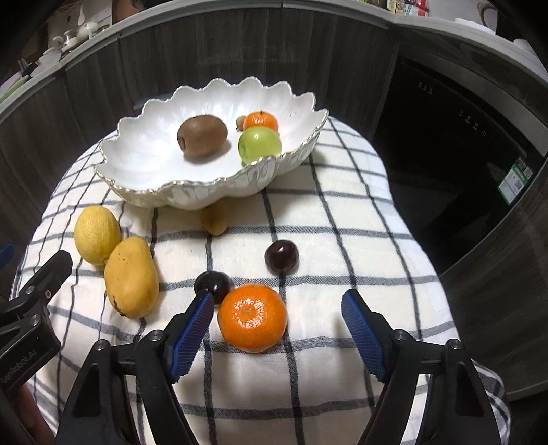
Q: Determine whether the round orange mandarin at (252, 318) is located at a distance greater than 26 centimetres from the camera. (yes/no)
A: No
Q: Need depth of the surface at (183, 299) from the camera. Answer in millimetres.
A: 154
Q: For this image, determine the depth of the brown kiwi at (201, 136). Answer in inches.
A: 8.5
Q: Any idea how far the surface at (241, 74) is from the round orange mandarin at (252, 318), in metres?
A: 0.766
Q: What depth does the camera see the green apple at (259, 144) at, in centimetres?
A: 20.2
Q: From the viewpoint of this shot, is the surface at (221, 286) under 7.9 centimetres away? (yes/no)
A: No
